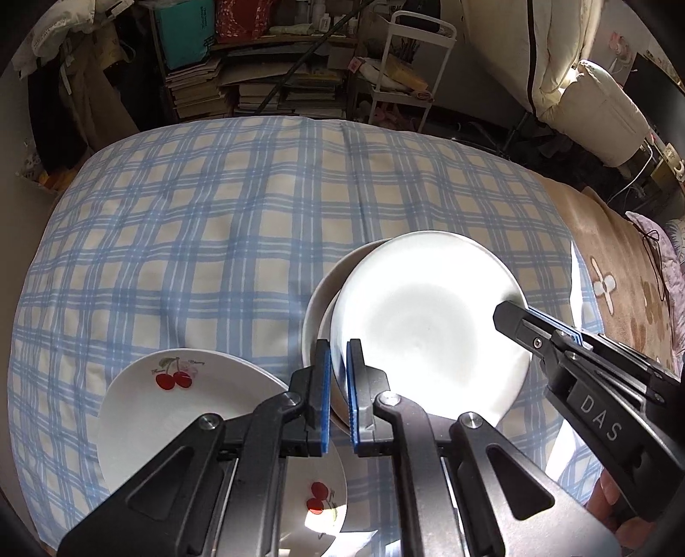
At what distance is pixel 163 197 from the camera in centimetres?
24.3

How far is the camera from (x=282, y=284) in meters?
0.209

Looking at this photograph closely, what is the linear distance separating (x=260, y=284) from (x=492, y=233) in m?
0.256

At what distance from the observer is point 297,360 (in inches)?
7.47

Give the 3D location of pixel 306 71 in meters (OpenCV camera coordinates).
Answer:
(-0.111, -0.718, 0.702)

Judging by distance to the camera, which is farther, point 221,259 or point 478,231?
point 478,231

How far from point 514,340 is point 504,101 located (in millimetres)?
1473

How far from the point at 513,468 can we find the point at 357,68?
920mm

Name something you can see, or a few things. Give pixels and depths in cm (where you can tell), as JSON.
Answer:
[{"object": "cherry-print plate", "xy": [171, 399], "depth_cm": 15.1}, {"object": "larger white plate", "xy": [319, 296], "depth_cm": 16.6}, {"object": "plaid cloth", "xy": [214, 223], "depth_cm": 22.7}, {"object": "white cart", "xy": [411, 69], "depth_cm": 60.9}, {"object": "brown flower blanket", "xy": [621, 279]}]

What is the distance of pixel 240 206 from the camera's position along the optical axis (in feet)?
0.777

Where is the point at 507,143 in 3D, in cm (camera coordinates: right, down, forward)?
(70.1, -56.6, 83.0)

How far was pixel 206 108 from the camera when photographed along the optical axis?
2.354 ft

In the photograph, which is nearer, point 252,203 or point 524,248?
point 252,203

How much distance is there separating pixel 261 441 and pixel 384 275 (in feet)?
0.329

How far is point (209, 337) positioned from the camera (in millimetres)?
184

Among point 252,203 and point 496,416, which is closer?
point 496,416

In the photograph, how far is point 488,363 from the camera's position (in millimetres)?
138

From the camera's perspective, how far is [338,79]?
0.733 meters
